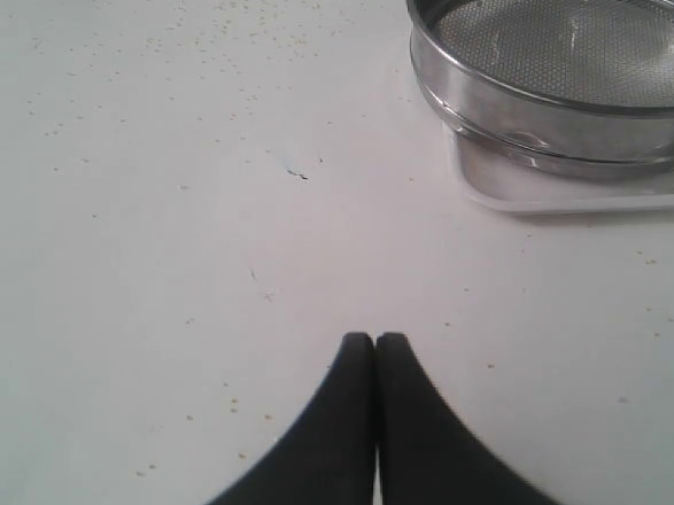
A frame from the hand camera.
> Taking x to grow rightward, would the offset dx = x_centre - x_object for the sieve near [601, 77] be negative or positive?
negative
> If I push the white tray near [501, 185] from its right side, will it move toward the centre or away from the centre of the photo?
toward the centre
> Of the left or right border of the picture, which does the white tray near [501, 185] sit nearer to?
right
